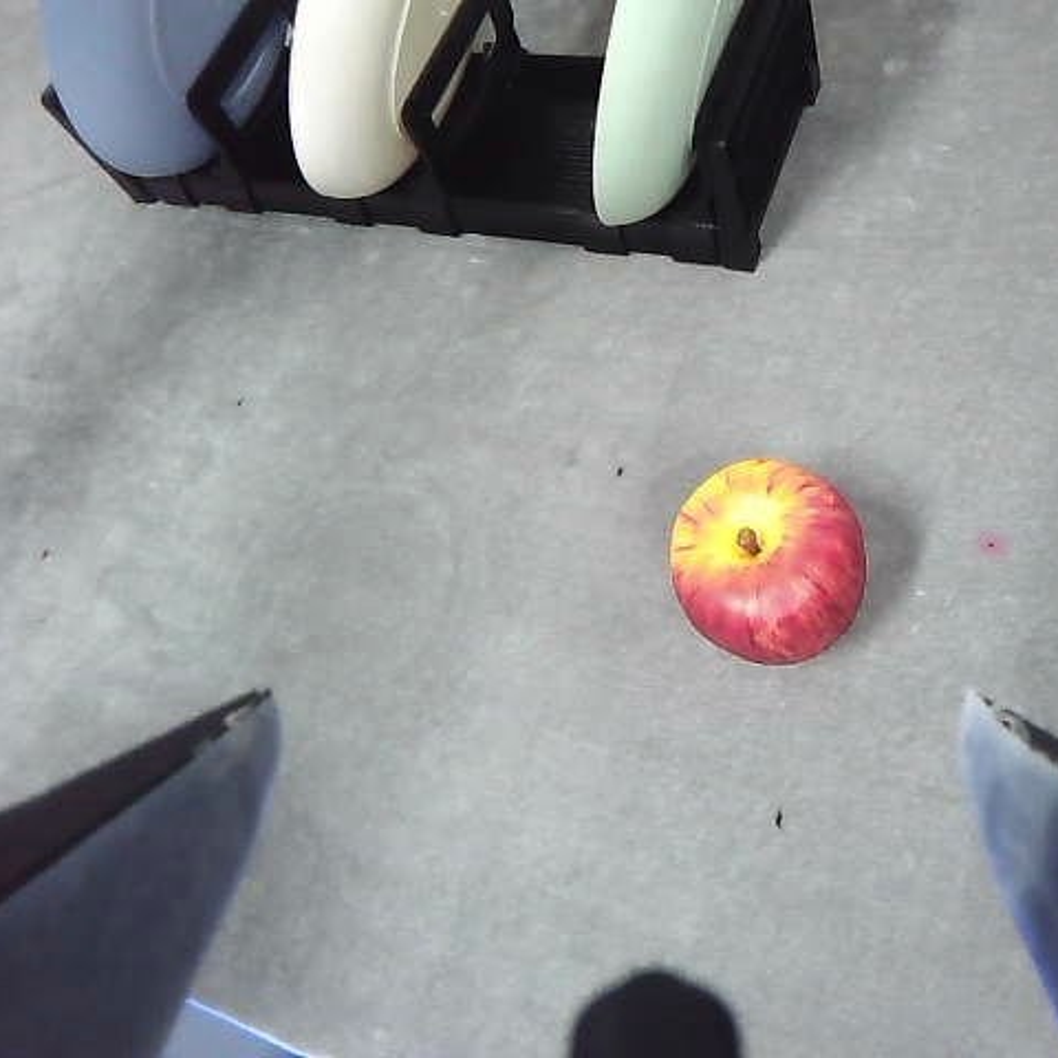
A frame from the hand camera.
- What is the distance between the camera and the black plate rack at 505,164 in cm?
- 53.5 cm
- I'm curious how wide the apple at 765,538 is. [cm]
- 6.8 cm
